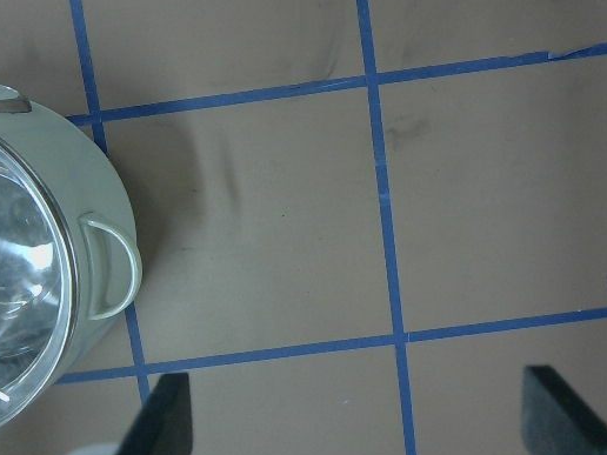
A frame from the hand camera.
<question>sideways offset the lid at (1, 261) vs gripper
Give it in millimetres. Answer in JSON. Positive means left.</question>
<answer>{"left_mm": 265}</answer>
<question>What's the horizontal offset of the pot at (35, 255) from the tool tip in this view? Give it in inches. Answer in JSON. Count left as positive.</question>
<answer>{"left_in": 9.4}</answer>
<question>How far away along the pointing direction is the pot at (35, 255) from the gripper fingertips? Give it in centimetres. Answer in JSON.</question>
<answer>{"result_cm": 28.3}</answer>
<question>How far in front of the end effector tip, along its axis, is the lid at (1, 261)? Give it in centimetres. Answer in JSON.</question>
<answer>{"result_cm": 28.0}</answer>
